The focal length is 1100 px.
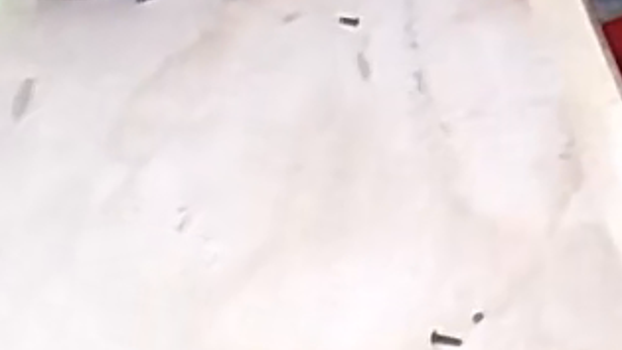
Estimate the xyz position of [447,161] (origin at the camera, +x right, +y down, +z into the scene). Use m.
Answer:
(0.056, -0.006, 0.446)

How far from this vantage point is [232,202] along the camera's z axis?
0.442m

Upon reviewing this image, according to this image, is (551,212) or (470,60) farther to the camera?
(470,60)

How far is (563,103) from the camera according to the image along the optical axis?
0.468 m

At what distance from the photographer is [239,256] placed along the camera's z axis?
1.379 ft

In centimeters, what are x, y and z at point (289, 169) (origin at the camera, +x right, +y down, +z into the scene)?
(-0.8, -0.3, 44.9)

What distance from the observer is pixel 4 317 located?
418mm

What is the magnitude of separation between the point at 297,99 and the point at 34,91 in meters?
0.122

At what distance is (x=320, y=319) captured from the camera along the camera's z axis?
0.393 meters

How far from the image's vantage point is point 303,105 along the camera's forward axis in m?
0.482

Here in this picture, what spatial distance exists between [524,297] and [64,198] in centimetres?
19.1

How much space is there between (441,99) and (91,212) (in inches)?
6.01

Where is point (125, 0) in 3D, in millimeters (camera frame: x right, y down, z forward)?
(-92, -87, 560)

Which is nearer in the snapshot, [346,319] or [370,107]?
[346,319]

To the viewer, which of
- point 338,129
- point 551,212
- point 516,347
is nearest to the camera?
point 516,347

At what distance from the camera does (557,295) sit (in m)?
0.389

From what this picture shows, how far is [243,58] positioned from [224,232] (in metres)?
0.115

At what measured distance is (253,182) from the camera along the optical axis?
0.446m

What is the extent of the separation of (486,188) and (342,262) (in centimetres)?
6.7

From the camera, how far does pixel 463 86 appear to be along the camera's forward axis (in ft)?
1.584

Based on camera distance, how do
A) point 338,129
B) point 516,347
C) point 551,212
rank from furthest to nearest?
point 338,129 → point 551,212 → point 516,347

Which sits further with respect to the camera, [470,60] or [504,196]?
[470,60]

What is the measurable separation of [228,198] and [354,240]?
57 mm
